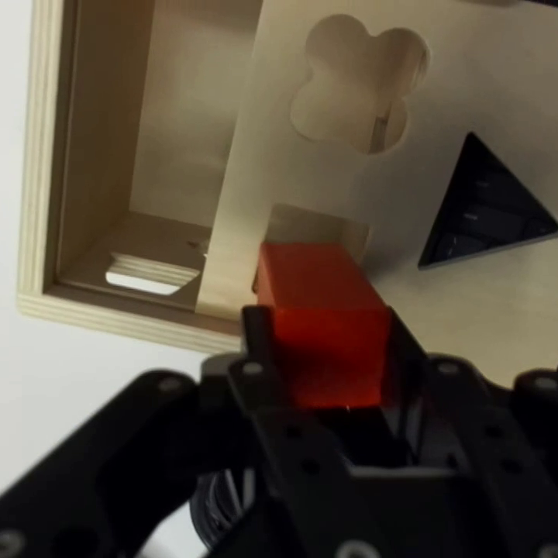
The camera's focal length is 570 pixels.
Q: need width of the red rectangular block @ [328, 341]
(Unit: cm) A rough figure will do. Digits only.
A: 3
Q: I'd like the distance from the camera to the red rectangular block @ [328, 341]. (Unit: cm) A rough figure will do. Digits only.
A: 15
